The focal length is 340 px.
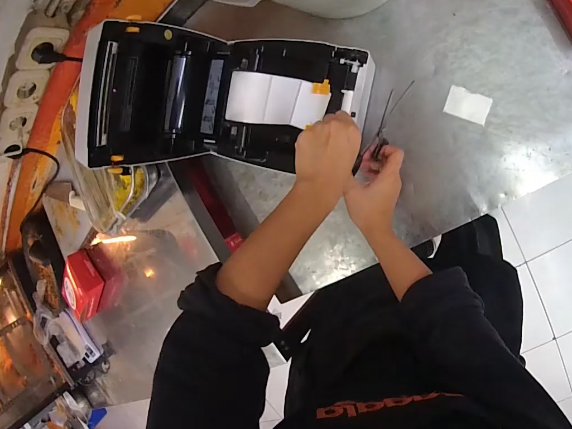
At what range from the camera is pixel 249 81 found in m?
0.409

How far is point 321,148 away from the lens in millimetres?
348

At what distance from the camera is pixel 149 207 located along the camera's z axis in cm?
61.0

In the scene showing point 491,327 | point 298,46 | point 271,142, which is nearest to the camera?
point 491,327

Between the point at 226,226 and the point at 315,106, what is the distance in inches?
10.85

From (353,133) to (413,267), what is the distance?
0.162 m

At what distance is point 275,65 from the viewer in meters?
0.422

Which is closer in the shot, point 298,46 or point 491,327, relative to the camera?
point 491,327

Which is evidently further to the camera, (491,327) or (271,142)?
(271,142)

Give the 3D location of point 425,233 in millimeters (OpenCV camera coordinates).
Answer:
(197, 27, 459)

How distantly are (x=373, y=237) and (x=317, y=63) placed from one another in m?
0.233

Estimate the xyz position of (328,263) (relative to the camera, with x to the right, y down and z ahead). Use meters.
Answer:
(0.068, 0.079, 0.549)

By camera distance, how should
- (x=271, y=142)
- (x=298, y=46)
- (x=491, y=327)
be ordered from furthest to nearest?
(x=271, y=142) → (x=298, y=46) → (x=491, y=327)

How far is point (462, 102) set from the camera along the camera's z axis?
40.2 centimetres

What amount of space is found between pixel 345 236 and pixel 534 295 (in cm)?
101.0

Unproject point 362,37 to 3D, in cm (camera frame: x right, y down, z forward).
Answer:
(9.9, -26.3, 44.8)

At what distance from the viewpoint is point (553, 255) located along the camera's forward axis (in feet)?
3.124

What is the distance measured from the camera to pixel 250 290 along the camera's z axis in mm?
288

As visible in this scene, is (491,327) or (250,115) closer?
(491,327)

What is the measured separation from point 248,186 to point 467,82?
14.97 inches

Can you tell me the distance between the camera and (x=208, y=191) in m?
0.606

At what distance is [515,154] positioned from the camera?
0.380 meters

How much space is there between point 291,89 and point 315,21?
155mm
